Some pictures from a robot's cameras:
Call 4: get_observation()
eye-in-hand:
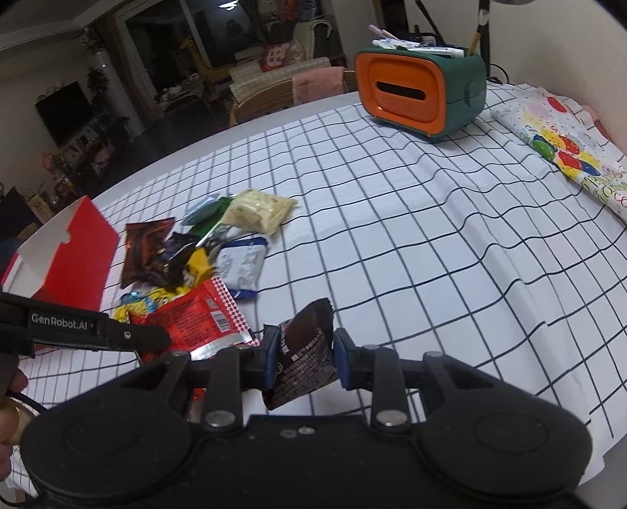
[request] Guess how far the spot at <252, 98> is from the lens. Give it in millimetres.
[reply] 713
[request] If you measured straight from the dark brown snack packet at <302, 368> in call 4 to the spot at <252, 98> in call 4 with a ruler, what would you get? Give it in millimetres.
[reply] 801
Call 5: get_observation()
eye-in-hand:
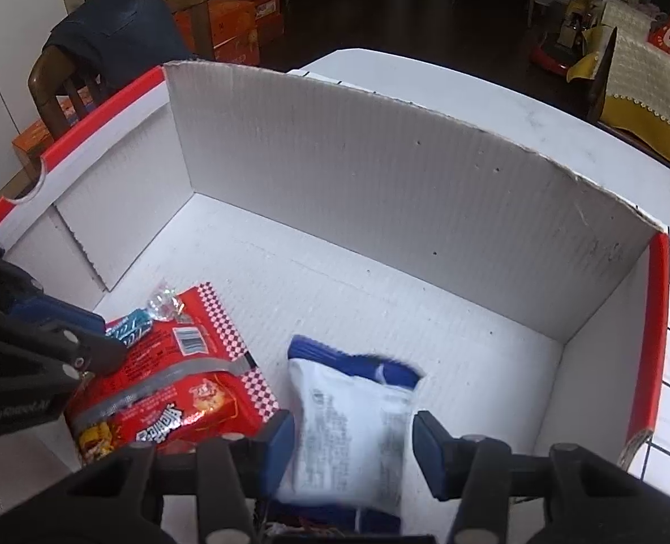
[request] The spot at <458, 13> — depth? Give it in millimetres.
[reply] 2452
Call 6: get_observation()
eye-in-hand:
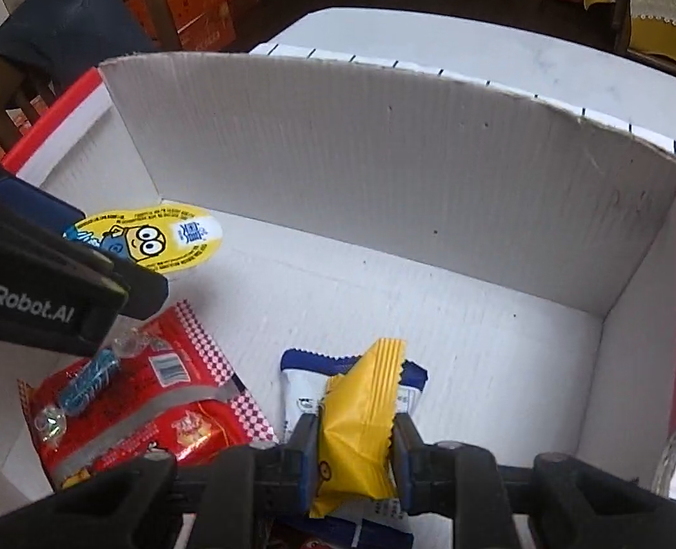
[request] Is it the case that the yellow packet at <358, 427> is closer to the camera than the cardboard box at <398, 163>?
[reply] Yes
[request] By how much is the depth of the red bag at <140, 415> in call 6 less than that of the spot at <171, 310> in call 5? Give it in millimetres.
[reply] 30
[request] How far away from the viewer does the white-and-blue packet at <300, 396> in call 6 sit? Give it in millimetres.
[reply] 192
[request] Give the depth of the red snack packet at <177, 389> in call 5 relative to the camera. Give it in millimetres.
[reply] 172
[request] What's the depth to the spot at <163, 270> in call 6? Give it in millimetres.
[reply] 177
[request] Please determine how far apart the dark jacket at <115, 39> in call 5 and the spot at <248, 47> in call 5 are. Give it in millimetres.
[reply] 1382
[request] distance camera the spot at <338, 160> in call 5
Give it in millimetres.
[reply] 212
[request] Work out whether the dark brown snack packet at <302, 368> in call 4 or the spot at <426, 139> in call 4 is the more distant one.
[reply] spot at <426, 139> in call 4
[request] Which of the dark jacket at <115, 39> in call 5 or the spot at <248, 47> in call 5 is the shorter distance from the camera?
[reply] dark jacket at <115, 39> in call 5
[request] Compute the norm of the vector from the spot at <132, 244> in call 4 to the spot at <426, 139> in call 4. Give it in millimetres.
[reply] 452
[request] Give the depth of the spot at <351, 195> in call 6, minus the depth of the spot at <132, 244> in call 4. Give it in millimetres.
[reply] -108
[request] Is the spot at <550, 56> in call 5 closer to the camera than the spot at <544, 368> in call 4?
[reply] No
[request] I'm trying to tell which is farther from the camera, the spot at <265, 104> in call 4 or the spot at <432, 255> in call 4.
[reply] spot at <265, 104> in call 4
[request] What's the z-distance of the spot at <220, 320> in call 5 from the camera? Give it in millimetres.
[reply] 219
